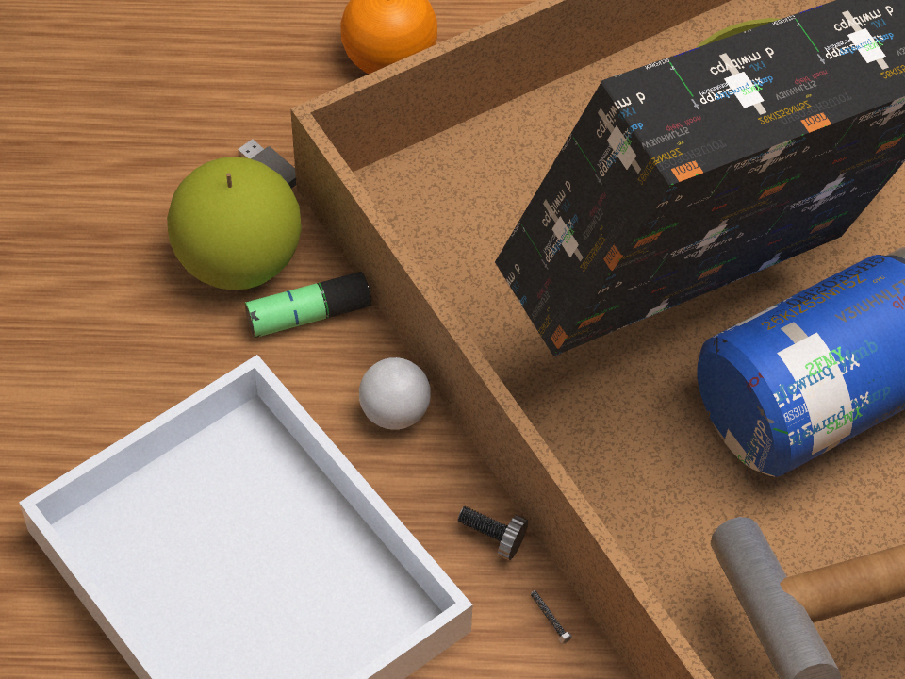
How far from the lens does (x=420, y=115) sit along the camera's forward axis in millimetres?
1263

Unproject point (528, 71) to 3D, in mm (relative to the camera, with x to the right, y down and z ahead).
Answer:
(47, -165, 1289)

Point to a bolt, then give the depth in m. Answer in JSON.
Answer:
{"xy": [551, 618], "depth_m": 1.107}

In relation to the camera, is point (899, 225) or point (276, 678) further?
point (899, 225)

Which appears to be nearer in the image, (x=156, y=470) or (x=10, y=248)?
(x=156, y=470)

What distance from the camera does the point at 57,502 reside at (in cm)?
112.3

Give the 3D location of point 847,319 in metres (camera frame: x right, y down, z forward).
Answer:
(0.210, -0.011, 1.116)

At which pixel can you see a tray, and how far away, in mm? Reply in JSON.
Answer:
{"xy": [244, 547], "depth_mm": 1129}

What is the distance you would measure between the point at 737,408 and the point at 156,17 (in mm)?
470

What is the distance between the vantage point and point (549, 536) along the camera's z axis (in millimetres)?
1120

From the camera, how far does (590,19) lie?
4.208 ft

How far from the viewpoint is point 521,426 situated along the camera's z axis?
3.575 ft

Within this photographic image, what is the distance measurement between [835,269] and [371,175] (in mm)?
282

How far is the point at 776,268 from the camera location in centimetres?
123.6

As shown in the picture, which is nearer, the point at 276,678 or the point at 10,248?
the point at 276,678

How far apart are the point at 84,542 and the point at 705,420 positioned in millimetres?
349

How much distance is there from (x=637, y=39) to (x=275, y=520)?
1.327 ft

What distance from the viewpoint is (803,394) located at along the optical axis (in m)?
1.10

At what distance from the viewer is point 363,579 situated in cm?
112.0
